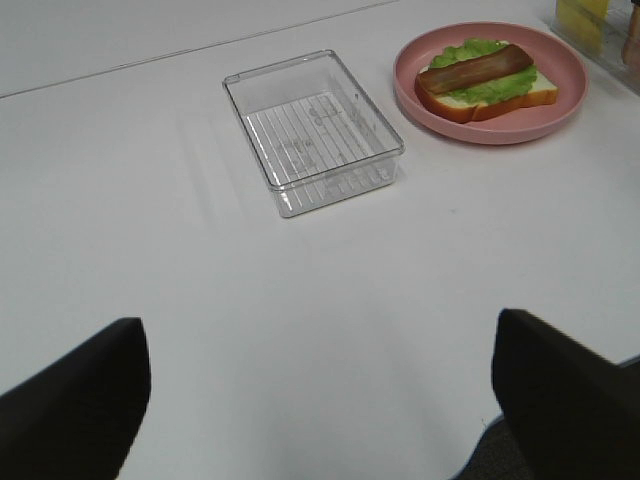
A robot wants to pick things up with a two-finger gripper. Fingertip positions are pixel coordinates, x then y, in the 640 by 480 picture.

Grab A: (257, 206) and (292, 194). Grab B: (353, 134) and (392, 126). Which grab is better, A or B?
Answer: B

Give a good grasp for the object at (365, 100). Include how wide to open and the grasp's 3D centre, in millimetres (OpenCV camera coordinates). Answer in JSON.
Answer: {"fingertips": [[342, 129], [407, 134]], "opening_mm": 68, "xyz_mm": [59, -91, 520]}

